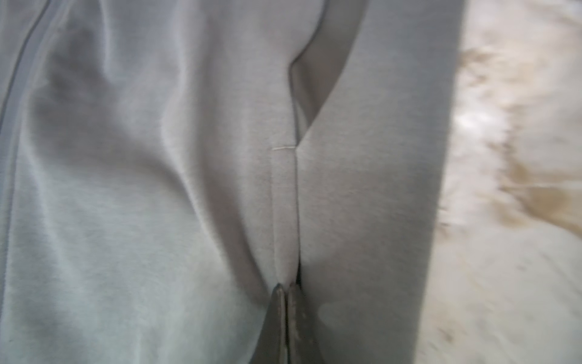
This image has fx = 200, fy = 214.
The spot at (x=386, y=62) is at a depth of 4 in.
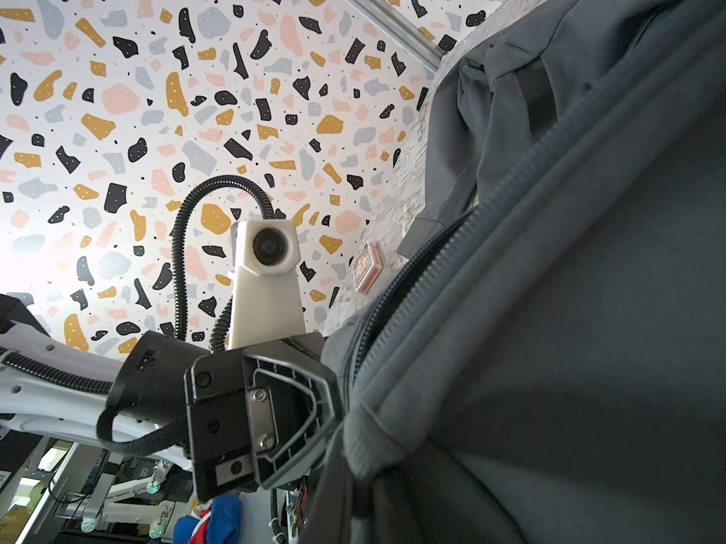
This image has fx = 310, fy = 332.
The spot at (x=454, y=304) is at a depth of 3 in.
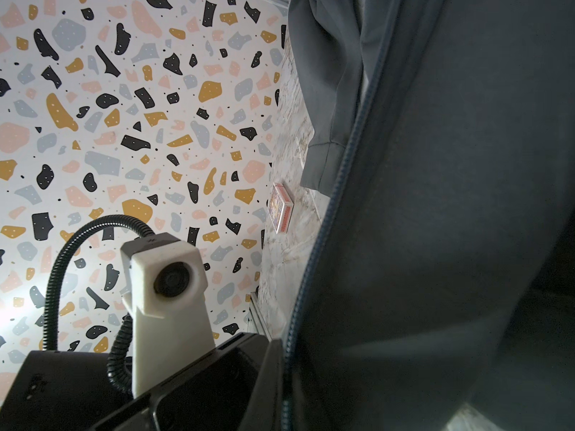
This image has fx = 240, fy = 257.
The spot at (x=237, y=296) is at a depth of 26 in.
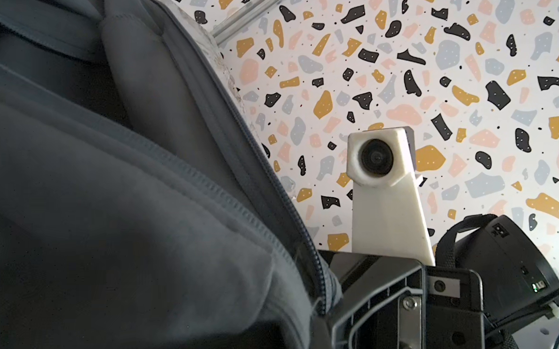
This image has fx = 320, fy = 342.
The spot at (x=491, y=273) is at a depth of 8 in.
